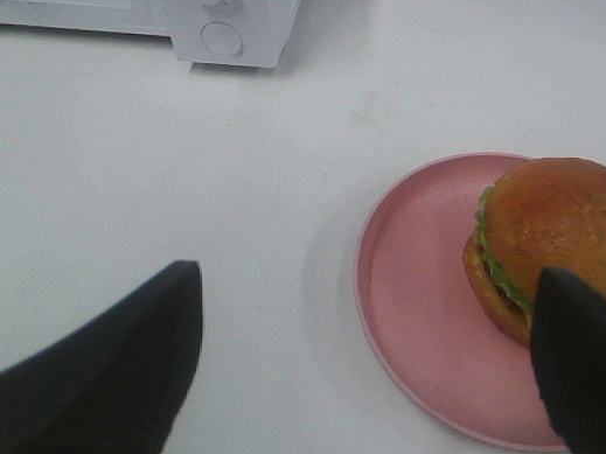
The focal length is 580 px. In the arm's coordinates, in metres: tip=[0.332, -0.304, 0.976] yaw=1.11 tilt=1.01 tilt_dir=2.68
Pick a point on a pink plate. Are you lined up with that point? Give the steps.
Pink plate: pixel (416, 280)
Where the gripper would land if lowered vertically: below the picture
Offset right in the picture: about 0.035 m
Offset up in the picture: about 0.118 m
Picture right, in the arm's axes = (cos(yaw), sin(yaw)) = (cos(1.11), sin(1.11)) = (0.445, 0.896)
Picture up, in the arm's axes = (-sin(yaw), cos(yaw)) = (-0.896, 0.445)
Move = offset right * picture right + offset up * picture up = 0.035 * (0.445, 0.896) + 0.118 * (-0.896, 0.445) = (-0.090, 0.084) m
New position = tip + move = (0.332, -0.304) + (-0.090, 0.084) = (0.242, -0.220) m
Length of the move = sqrt((-0.090)^2 + 0.084^2) = 0.123 m
Lined up (within 0.02 m)? 0.123 >= 0.02, so no
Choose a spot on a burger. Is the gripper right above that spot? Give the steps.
Burger: pixel (565, 227)
Where the gripper would land if lowered vertically: below the picture
Offset right in the picture: about 0.104 m
Offset up in the picture: about 0.104 m
Picture right, in the arm's axes = (cos(yaw), sin(yaw)) = (cos(1.11), sin(1.11)) = (0.445, 0.896)
Picture up, in the arm's axes = (-sin(yaw), cos(yaw)) = (-0.896, 0.445)
Move = offset right * picture right + offset up * picture up = 0.104 * (0.445, 0.896) + 0.104 * (-0.896, 0.445) = (-0.047, 0.139) m
New position = tip + move = (0.332, -0.304) + (-0.047, 0.139) = (0.285, -0.165) m
Length of the move = sqrt((-0.047)^2 + 0.139^2) = 0.147 m
Lined up (within 0.02 m)? 0.147 >= 0.02, so no
